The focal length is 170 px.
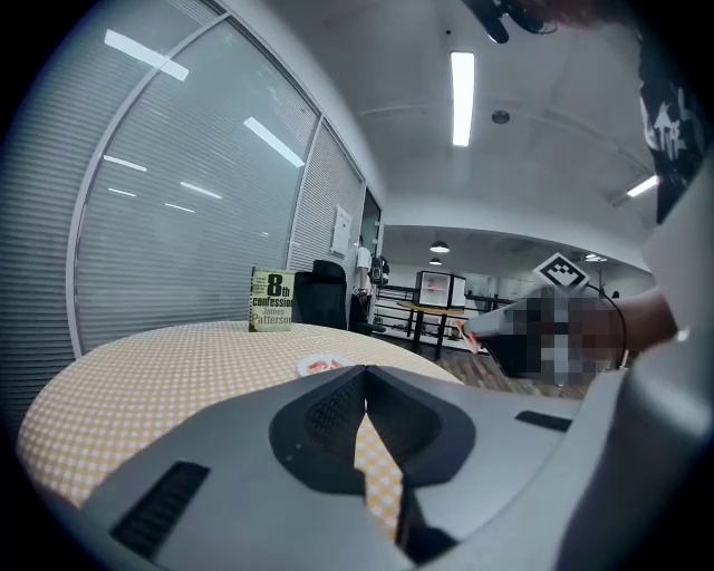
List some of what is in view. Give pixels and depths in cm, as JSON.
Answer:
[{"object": "plate", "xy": [325, 366], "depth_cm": 42.1}]

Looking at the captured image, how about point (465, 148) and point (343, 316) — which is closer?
point (343, 316)

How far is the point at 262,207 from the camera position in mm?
846

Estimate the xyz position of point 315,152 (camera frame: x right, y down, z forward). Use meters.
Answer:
(-0.355, -1.069, 1.140)

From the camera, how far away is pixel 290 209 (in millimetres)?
1043

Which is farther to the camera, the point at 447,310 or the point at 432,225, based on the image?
the point at 432,225

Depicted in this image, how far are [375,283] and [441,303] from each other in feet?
3.052

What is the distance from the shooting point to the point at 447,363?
6.751 ft

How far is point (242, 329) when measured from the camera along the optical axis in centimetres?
58.3

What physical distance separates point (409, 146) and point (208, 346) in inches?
134.94

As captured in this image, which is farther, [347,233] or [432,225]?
[432,225]

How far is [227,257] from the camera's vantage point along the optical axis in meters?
0.702

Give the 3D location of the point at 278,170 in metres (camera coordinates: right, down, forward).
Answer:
(-0.505, -0.714, 0.880)

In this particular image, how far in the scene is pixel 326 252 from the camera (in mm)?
1506

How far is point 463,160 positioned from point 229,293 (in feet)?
12.202

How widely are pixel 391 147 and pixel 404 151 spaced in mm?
249

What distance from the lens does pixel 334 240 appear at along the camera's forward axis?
1.585m

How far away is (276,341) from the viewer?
1.766 ft
